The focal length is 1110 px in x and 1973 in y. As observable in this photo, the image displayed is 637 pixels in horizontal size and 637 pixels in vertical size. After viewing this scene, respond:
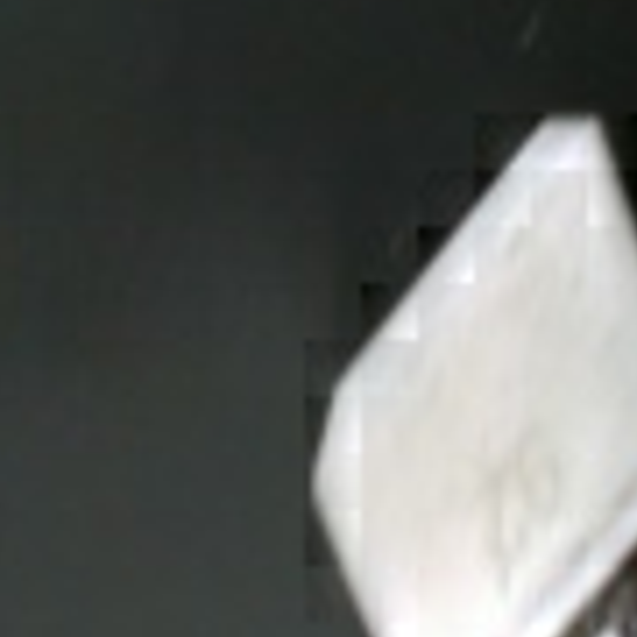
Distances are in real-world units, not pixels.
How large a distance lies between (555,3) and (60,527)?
0.068 m

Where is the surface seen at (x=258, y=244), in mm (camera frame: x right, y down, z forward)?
(-7, -5, 131)

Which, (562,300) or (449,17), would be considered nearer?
(562,300)

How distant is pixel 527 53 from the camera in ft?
0.418

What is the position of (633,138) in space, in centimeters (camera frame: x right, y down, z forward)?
(3.6, -1.2, 12.7)

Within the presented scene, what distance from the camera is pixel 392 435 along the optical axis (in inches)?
3.96

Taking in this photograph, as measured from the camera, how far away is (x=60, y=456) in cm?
13.5

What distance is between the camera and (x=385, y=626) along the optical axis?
3.99 inches

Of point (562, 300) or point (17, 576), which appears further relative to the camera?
point (17, 576)

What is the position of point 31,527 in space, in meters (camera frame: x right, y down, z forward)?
(-0.034, 0.014, 0.135)

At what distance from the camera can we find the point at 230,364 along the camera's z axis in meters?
0.132

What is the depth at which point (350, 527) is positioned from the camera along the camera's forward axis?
10.1cm

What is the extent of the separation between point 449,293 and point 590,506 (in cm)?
1.7

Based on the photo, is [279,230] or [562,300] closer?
[562,300]

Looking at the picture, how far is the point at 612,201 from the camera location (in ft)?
0.319

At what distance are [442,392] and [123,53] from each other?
5.0cm

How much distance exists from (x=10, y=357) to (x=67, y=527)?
0.043 feet

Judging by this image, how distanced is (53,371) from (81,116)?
0.057ft

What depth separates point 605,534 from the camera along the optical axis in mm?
99

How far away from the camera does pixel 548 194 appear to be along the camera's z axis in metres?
0.098
